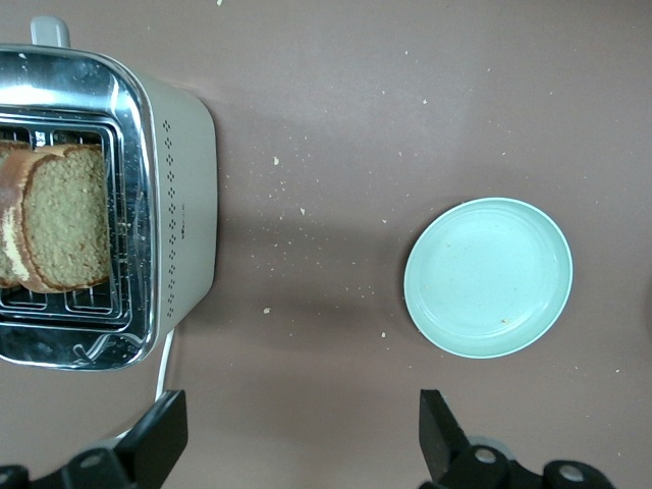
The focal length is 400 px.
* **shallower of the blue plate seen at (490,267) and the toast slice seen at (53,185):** the toast slice
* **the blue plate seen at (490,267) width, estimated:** 19.8 centimetres
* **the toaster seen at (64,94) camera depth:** 27.0 centimetres
